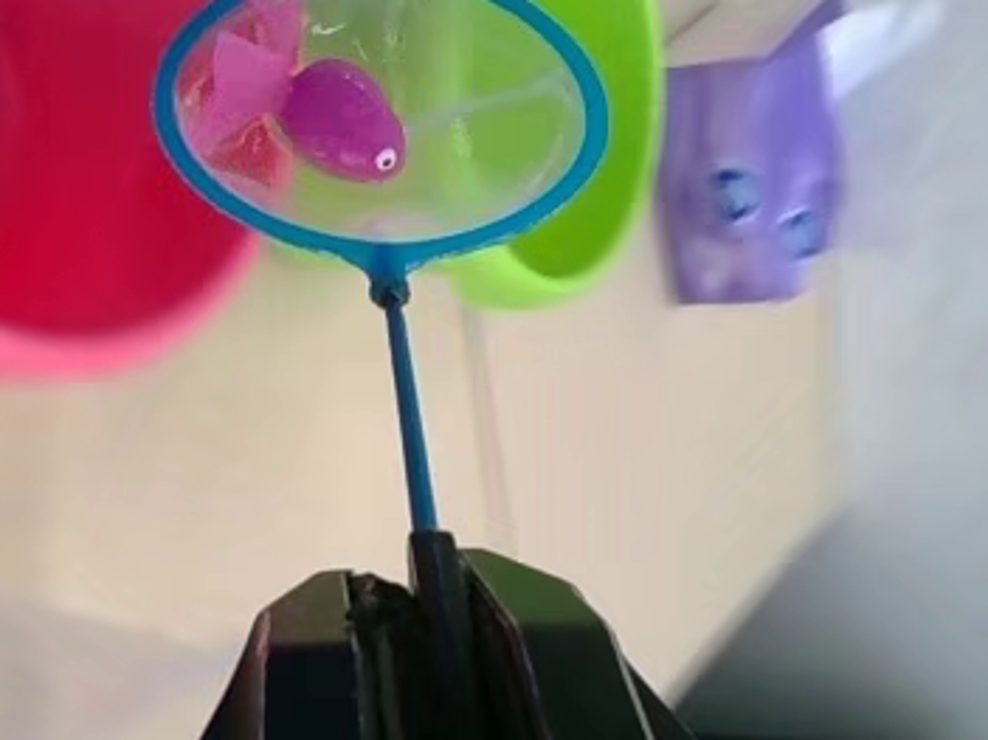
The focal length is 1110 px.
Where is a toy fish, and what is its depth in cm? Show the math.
Pixel: (327, 108)
Edges: (212, 71), (387, 100)
Size in pixels = sqrt((387 - 212)^2 + (100 - 71)^2) = 177 px
Real size ≈ 3.1 cm
Depth = focal length * real size / size in pixels = 1110 * 3.1 / 177 = 19.4 cm
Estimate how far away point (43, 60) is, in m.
0.240
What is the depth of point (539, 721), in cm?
6.6
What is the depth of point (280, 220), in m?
0.179
